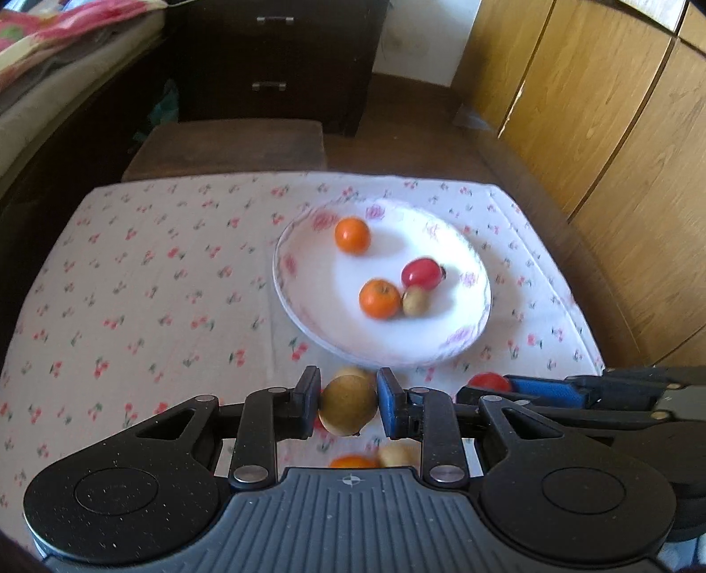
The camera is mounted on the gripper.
Find which of the spot at pixel column 274, row 220 and the matte tan round fruit at column 347, row 405 lies farther from the camera.
A) the matte tan round fruit at column 347, row 405
B) the spot at pixel column 274, row 220
Answer:
B
How much farther from the camera is the spot at pixel column 608, row 268 than the spot at pixel column 433, row 448?
A) 821 mm
B) 345 mm
C) 532 mm
Answer:
C
How far back from the lens is the spot at pixel column 501, row 224?
A) 393 mm
B) 819 mm
C) 568 mm
D) 1183 mm
Answer:
A
Depth check: which is nearer the camera, the spot at pixel column 374, row 279 or the spot at pixel column 254, row 106?
A) the spot at pixel column 254, row 106
B) the spot at pixel column 374, row 279
Answer:
B
How far back from the lens is the spot at pixel column 623, row 170?
A) 2291 mm
B) 1404 mm
C) 527 mm
D) 860 mm
Answer:
C
How distant is the spot at pixel column 254, row 106 from the matte tan round fruit at column 347, row 405?
A) 334 mm
B) 556 mm
C) 1547 mm
D) 928 mm
Answer:
D
What's the length of the vector from the spot at pixel column 501, row 224 to the spot at pixel column 374, row 279?
A) 225 mm
B) 132 mm
C) 78 mm
Answer:
A
